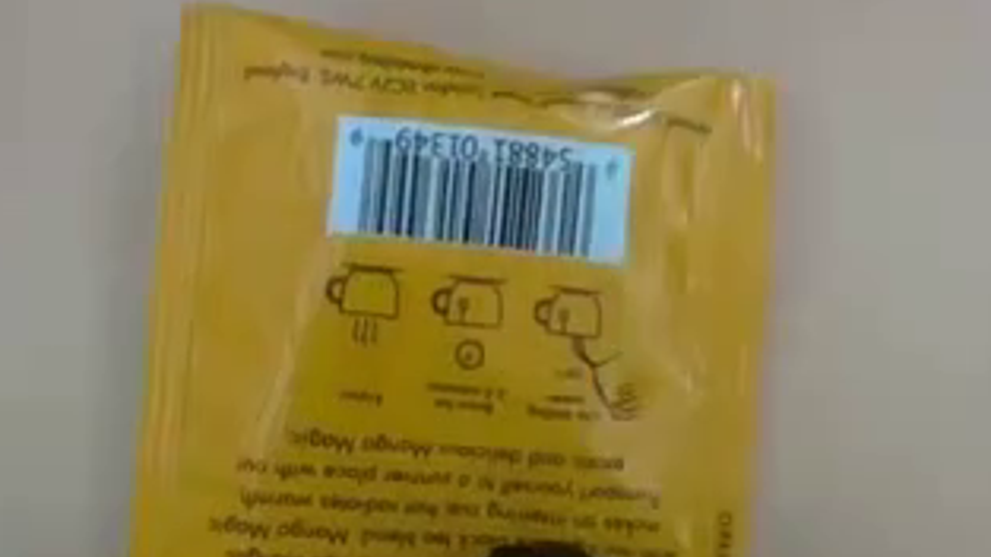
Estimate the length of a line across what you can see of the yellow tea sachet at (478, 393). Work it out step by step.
True size ≈ 6.4 cm
Edges: (148, 367), (757, 416)
Size in pixels = sqrt((757 - 148)^2 + (416 - 367)^2) = 611 px
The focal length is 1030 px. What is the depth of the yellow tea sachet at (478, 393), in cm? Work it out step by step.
Depth = focal length * true size / size in pixels = 1030 * 6.4 / 611 = 10.8 cm
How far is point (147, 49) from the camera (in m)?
0.110
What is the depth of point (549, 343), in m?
0.109
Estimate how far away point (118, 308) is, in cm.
10.8
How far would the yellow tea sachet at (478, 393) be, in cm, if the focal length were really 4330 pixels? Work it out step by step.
Depth = focal length * true size / size in pixels = 4330 * 6.4 / 611 = 45.4 cm
